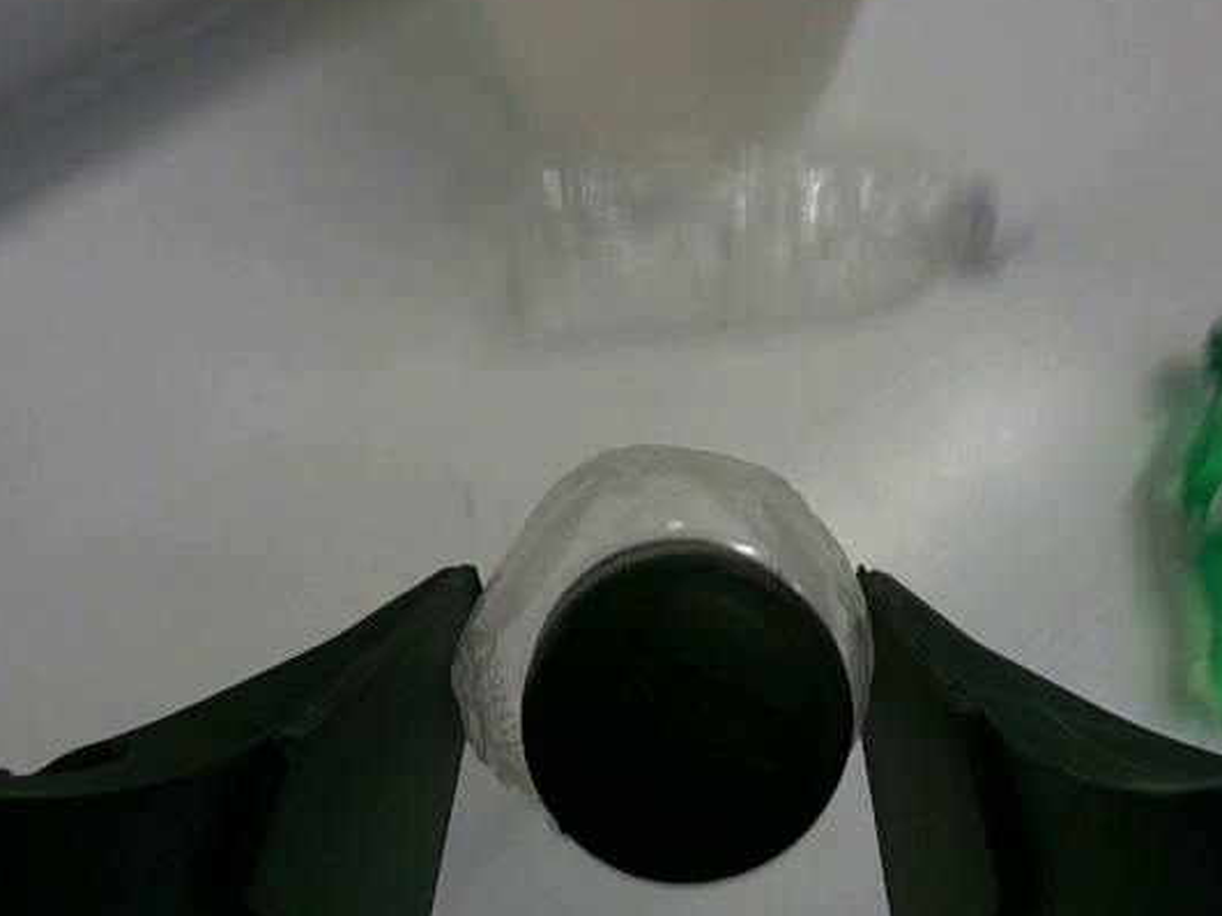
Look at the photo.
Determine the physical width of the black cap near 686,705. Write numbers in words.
four centimetres
